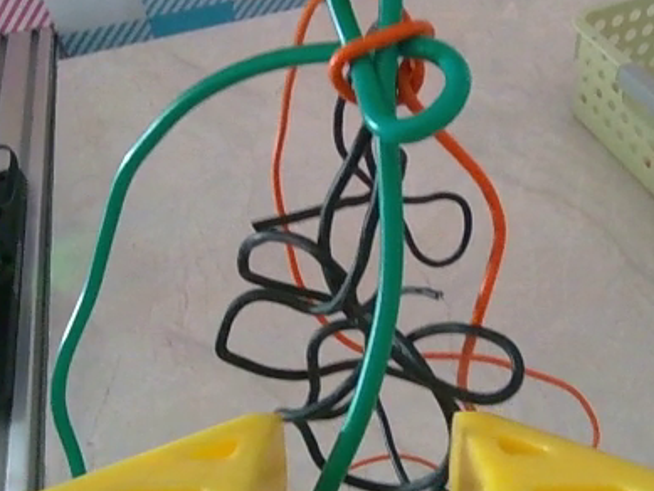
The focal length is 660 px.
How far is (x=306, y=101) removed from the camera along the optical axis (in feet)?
1.736

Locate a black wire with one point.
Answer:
(332, 332)

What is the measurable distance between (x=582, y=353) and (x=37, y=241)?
35.5 cm

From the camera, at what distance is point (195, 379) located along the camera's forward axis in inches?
14.93

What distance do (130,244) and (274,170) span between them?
4.27 inches

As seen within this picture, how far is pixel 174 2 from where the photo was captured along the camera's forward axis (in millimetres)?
656

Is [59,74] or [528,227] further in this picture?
[59,74]

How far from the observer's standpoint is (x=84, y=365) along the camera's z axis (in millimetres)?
392

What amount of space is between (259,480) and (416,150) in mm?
419

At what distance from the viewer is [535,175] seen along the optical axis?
45.2cm

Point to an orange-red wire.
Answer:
(500, 226)

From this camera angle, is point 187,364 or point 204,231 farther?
point 204,231

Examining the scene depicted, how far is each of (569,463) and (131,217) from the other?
425mm

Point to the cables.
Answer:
(365,315)

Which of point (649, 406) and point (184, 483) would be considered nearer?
point (184, 483)

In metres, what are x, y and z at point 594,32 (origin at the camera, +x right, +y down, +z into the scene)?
(0.176, -0.139, 0.416)

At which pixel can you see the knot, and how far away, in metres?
(390, 63), 0.084 metres

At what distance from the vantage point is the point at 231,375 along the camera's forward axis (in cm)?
37.8

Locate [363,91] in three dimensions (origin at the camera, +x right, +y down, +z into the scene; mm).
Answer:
(5, -20, 83)

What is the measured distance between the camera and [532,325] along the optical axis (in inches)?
14.88

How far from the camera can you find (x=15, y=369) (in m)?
0.393
